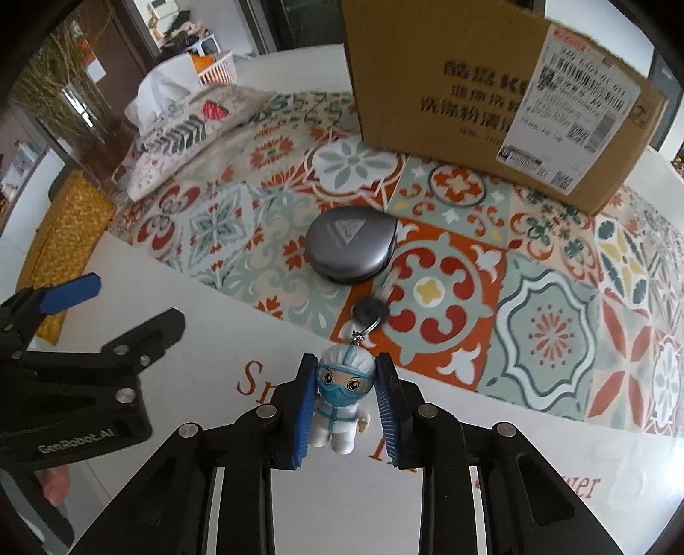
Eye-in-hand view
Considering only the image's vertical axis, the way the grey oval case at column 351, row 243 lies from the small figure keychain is up.
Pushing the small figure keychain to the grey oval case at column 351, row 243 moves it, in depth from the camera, farther
